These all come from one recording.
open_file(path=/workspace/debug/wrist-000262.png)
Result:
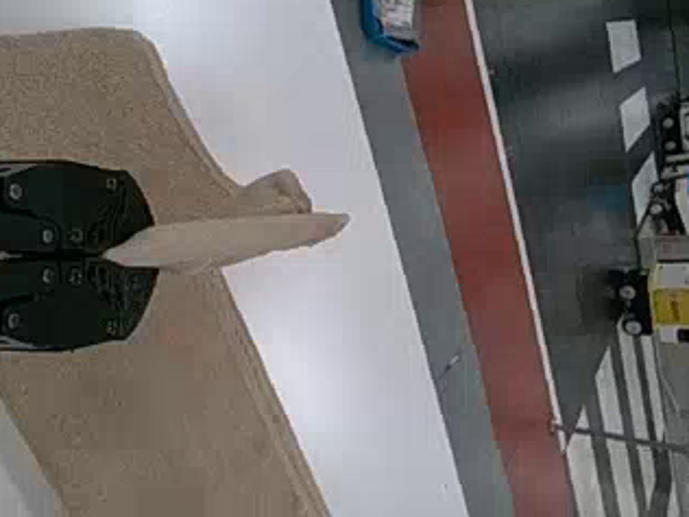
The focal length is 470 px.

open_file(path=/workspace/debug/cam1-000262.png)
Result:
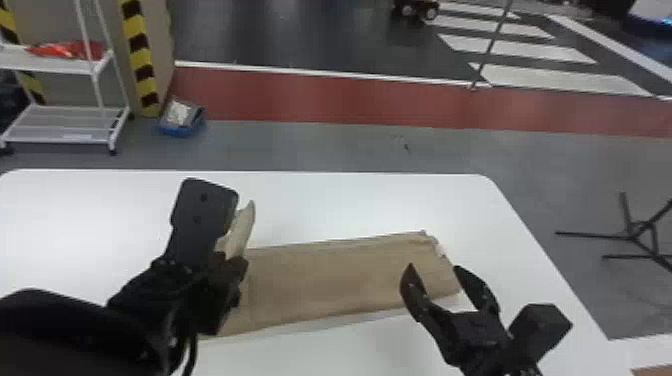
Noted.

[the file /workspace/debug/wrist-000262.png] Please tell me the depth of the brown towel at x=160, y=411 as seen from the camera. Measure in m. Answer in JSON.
{"value_m": 0.3}
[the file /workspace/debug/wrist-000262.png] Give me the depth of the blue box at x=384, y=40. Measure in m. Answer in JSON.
{"value_m": 1.9}
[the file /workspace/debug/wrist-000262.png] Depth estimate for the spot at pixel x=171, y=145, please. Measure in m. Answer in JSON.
{"value_m": 0.3}
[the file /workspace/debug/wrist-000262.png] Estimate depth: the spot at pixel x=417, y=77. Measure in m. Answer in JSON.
{"value_m": 2.3}
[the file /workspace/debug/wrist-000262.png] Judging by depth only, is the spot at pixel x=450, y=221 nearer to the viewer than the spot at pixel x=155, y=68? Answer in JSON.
{"value": false}
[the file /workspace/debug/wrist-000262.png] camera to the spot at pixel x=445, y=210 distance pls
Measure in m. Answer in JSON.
{"value_m": 2.5}
